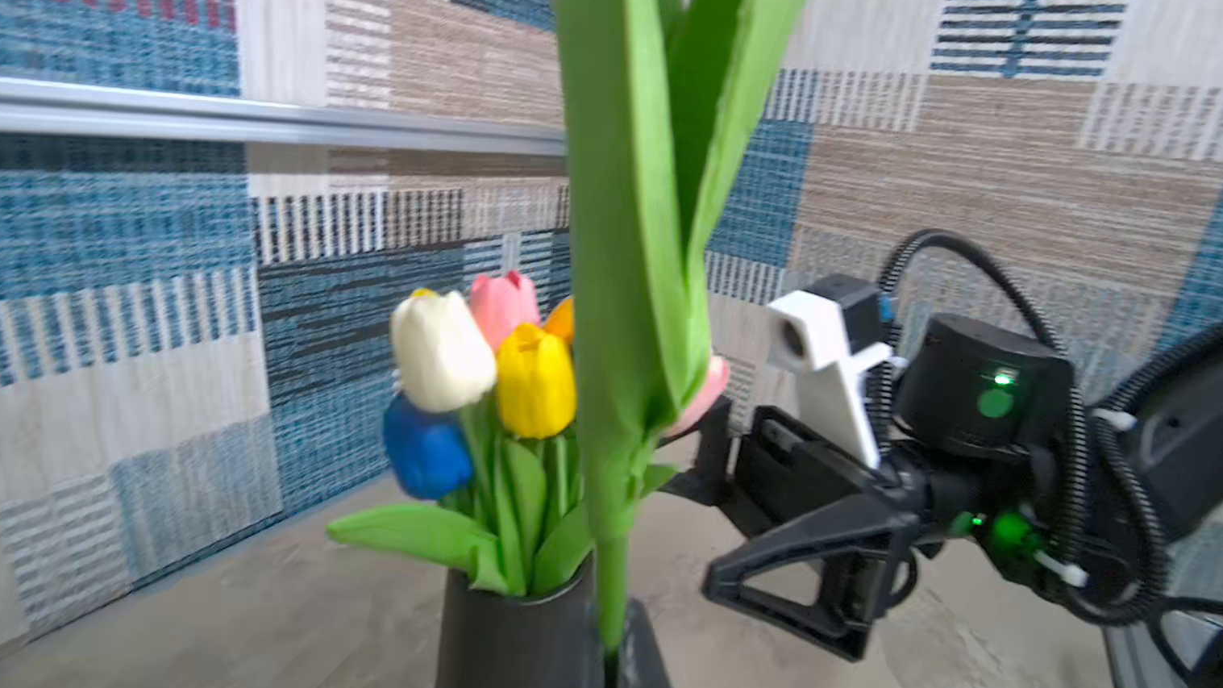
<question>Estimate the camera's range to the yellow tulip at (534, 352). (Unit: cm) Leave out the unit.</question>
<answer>21.1</answer>
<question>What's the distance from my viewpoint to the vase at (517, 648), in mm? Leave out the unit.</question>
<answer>244</answer>
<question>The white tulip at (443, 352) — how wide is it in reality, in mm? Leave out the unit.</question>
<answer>33</answer>
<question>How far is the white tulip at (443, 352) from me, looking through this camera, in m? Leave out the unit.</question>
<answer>0.201</answer>
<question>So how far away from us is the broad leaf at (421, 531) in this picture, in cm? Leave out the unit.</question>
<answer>20.9</answer>
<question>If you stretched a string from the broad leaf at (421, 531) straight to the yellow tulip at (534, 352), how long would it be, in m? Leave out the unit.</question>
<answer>0.077</answer>
